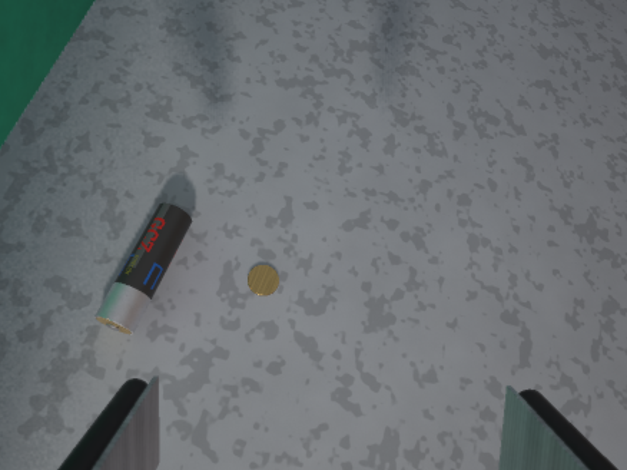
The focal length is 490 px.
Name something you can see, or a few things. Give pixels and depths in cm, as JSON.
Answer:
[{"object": "coin", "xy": [262, 280], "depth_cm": 28.2}, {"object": "battery", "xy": [143, 270], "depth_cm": 24.8}]

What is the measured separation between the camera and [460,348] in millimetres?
299

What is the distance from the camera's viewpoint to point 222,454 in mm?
243

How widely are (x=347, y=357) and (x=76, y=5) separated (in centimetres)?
106.0

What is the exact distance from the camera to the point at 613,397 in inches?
12.28

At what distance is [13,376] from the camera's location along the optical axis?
0.766ft

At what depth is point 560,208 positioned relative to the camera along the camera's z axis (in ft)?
1.19

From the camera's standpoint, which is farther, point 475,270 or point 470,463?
point 475,270

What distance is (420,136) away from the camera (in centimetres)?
35.7

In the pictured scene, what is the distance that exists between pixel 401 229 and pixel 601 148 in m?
0.20

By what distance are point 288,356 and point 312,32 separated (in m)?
0.24

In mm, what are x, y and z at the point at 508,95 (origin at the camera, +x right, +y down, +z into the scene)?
(157, -112, 398)

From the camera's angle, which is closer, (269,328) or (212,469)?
(212,469)

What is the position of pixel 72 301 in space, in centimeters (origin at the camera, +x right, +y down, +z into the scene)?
(-12.7, 3.5, 25.3)

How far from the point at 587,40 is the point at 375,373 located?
0.38 m

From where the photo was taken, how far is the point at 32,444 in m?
0.23

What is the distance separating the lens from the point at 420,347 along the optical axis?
0.29 metres
